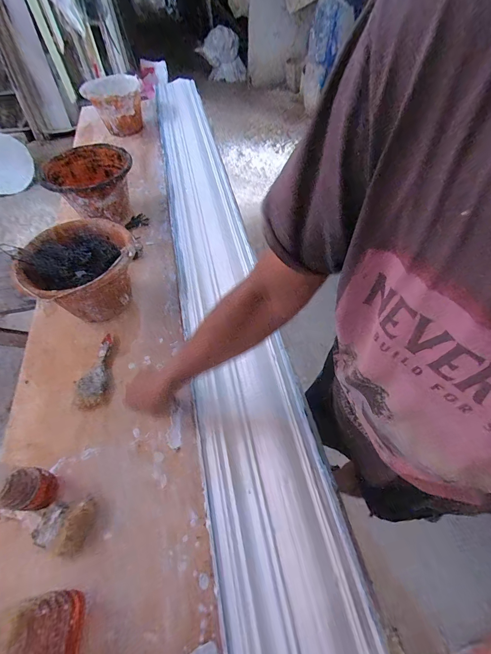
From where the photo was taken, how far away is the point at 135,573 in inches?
18.37

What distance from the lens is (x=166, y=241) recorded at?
92.6cm

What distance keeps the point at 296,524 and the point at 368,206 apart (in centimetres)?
45.3

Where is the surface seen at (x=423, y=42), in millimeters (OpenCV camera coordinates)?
(91, -146, 152)

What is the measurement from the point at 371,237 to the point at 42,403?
0.697 metres

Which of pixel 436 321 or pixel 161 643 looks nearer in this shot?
pixel 436 321

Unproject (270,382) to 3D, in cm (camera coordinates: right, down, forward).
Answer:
(4.7, 10.6, 56.8)

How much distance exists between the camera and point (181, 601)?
17.72 inches

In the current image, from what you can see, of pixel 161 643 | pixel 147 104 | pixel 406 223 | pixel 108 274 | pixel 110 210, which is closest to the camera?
pixel 406 223

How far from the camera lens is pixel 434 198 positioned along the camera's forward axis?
18.3cm

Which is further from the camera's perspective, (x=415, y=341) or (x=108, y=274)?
(x=108, y=274)

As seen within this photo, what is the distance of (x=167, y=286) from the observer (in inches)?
31.65

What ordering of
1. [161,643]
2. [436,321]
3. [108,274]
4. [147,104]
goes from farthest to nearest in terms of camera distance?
[147,104] → [108,274] → [161,643] → [436,321]

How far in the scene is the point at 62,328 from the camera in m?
0.735

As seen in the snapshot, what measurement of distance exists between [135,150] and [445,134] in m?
1.609

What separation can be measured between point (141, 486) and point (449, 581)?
1154mm

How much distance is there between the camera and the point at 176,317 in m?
0.756

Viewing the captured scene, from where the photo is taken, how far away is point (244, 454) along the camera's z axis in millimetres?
504

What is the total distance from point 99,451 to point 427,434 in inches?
21.94

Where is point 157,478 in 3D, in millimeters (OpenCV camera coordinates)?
(-162, 281, 551)

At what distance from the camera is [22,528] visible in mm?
499

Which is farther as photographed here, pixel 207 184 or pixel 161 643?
pixel 207 184
